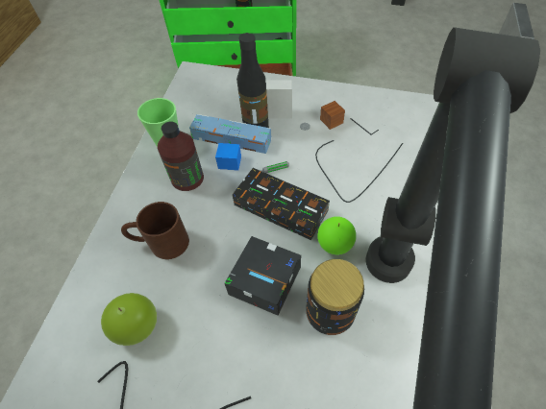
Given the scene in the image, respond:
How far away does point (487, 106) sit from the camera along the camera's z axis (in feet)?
1.056

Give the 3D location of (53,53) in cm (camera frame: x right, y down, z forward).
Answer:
(-125.5, -87.0, 246.3)

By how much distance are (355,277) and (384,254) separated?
120 mm

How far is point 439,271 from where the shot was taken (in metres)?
0.289

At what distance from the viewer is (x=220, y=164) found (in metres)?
0.877

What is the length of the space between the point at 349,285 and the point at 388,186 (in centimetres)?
33.3

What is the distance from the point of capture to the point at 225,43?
182.0 cm

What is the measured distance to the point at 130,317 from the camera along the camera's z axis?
632 mm

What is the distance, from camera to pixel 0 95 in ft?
7.429

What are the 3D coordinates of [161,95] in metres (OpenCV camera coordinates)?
(-0.594, -0.584, 2.233)

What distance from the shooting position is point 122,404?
0.626 m

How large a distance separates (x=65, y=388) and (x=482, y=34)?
73.6cm

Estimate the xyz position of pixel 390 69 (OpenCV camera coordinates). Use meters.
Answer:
(0.692, -0.789, 2.311)

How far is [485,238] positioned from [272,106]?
0.723m

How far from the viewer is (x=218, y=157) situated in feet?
2.818

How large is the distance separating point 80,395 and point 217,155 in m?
0.492

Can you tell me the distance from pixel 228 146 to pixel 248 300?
1.132 feet

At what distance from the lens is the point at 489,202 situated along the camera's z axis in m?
0.293
